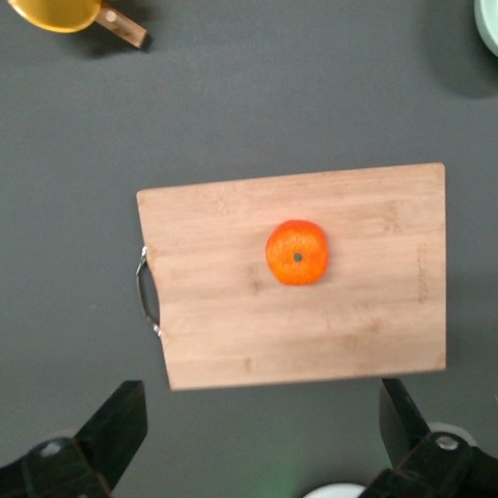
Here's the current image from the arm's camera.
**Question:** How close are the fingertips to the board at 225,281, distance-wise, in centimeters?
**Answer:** around 29.6 centimeters

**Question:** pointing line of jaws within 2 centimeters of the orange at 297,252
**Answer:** no

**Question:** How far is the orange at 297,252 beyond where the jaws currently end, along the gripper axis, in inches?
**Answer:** around 8.9 inches

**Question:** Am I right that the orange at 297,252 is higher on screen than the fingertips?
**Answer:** yes

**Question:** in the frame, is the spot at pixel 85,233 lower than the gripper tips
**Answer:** no

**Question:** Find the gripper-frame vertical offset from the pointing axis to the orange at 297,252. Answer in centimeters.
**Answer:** up 4.3 centimeters

